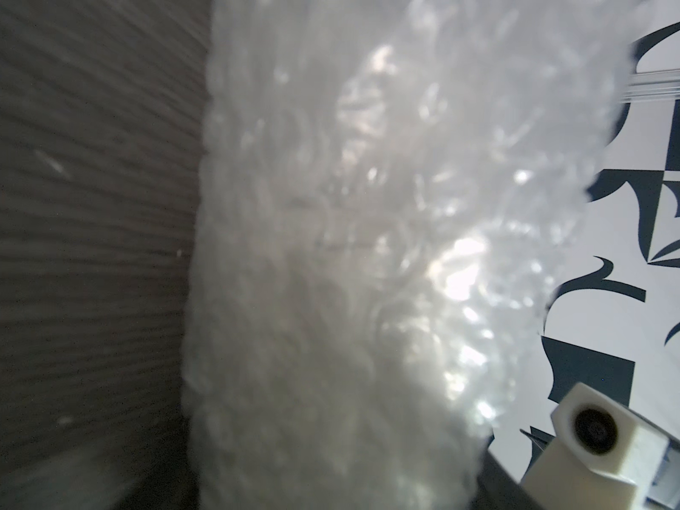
[request] Tell me the distance from the viewpoint to point column 90, row 404. Give it in inches.
[reply] Approximately 2.3 inches.
[request] What's the distance to point column 622, row 131 from the camera position (inches)?
[reply] That's 23.1 inches.
[request] Estimate how far from the lens point column 596, row 313 is. Give it in inches.
[reply] I'd estimate 22.8 inches.
[request] Now find how far point column 151, row 290 is from point column 90, row 404. Give it in inches.
[reply] approx 1.0 inches
[request] Where along the depth axis is point column 101, row 234, counting from the camera (inches)?
[reply] Maybe 2.0 inches.
